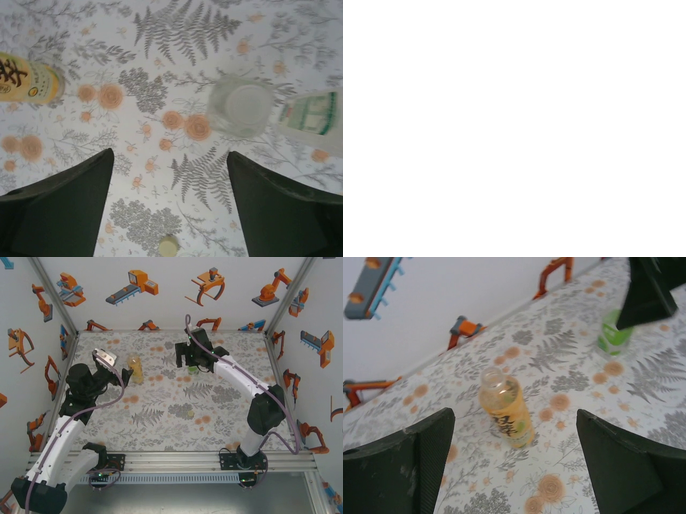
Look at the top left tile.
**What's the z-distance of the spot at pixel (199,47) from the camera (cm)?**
approx. 30.9 cm

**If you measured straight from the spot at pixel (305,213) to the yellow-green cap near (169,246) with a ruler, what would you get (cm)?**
approx. 31.7 cm

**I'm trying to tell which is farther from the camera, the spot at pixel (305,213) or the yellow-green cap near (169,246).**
the yellow-green cap near (169,246)

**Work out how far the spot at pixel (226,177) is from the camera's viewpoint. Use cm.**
approx. 31.7 cm

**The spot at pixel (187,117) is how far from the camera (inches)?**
approx. 12.6 in

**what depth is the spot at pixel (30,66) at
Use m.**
approx. 0.278 m

